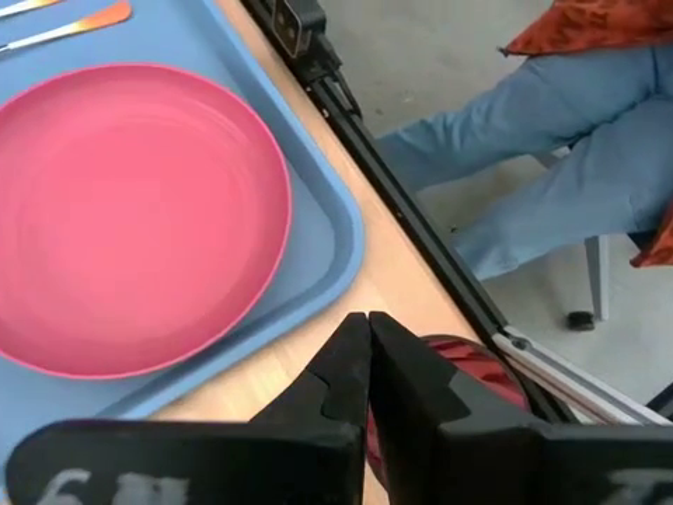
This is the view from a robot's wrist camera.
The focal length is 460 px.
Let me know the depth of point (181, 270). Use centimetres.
About 36.5 centimetres
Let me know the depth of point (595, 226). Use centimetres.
About 70.9 centimetres
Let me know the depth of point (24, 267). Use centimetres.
About 34.2 centimetres
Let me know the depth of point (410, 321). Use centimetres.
About 39.4 centimetres
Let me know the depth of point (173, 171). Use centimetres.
About 39.4 centimetres
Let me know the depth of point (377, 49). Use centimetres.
About 137.7 centimetres
